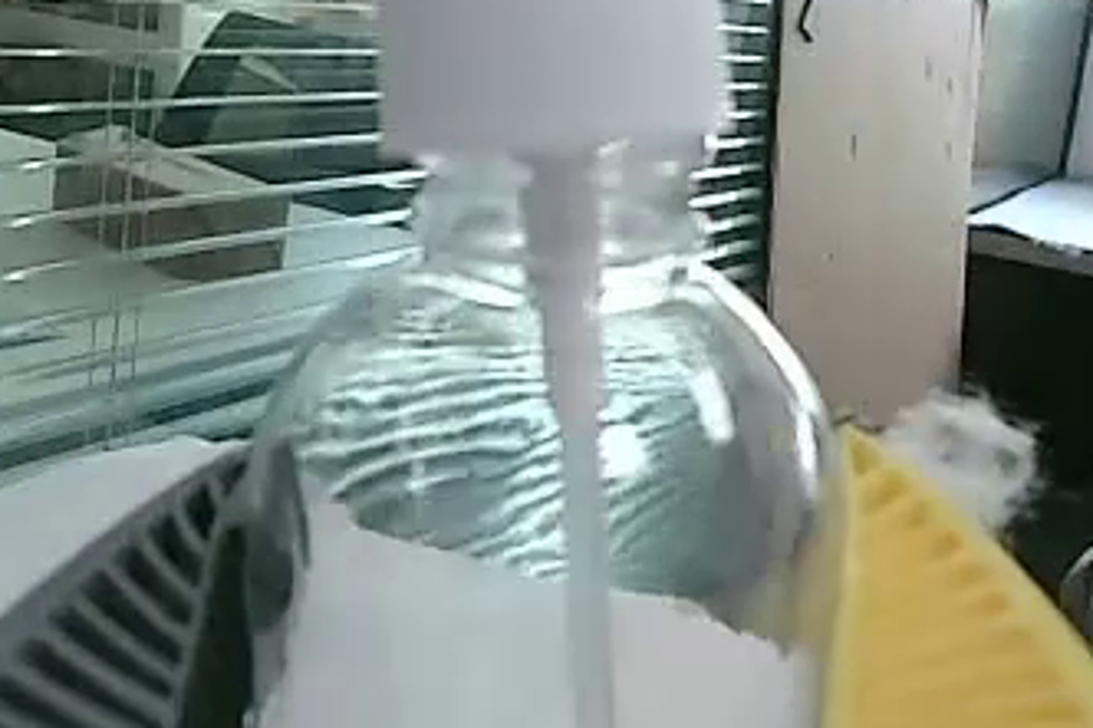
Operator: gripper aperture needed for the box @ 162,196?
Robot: 5.8 centimeters
